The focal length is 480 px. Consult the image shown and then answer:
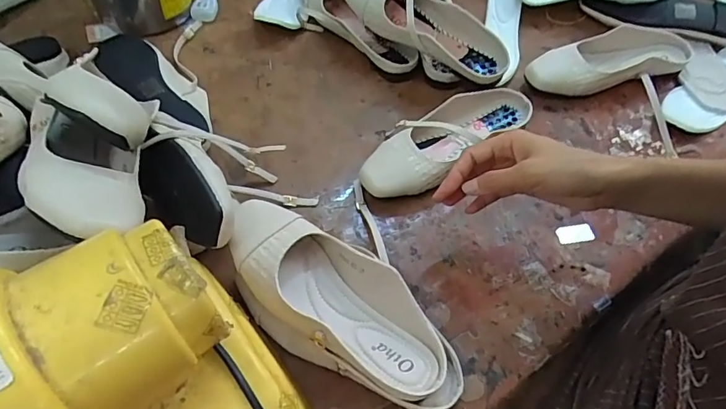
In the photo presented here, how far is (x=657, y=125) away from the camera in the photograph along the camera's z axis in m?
0.606

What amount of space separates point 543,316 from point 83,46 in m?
0.701

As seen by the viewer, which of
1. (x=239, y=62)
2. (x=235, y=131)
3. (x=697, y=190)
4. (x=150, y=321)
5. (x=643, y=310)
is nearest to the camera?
(x=150, y=321)

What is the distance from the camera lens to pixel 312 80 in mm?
634

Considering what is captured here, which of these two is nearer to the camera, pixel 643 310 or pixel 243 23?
pixel 643 310

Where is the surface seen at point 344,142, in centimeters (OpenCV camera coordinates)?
(-2.4, -7.8, 59.2)

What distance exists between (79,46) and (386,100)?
44.9 cm

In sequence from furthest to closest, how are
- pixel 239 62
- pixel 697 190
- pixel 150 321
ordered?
pixel 239 62
pixel 697 190
pixel 150 321

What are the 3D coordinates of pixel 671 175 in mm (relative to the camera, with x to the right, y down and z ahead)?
(248, -24, 382)

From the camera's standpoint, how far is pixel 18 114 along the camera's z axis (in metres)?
0.455

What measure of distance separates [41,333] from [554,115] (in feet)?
1.904

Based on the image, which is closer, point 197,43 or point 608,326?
point 608,326

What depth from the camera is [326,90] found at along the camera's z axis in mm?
630

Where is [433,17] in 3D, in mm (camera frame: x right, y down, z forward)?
(91, -243, 615)

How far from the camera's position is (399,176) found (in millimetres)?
511

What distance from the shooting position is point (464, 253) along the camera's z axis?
50.5 centimetres

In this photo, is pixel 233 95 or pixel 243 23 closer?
pixel 233 95

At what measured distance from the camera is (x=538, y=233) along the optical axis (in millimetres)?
518

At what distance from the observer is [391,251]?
49.9 cm

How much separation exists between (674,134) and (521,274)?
0.300m

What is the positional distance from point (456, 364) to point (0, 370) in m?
0.317

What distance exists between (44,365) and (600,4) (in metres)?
0.783

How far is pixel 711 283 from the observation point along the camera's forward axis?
0.892ft
